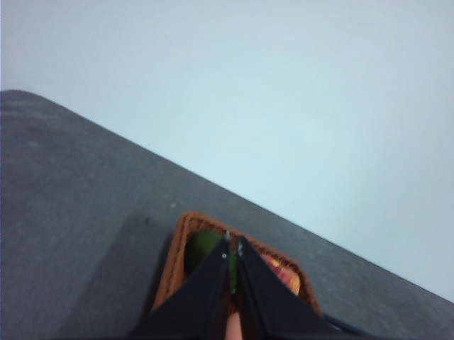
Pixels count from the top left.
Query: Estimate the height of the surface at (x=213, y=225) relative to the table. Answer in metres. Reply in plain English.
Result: Its height is 0.063m.
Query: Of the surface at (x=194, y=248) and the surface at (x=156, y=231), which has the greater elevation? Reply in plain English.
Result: It's the surface at (x=194, y=248).
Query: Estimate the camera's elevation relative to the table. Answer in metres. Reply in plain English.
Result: It's 0.260m up.
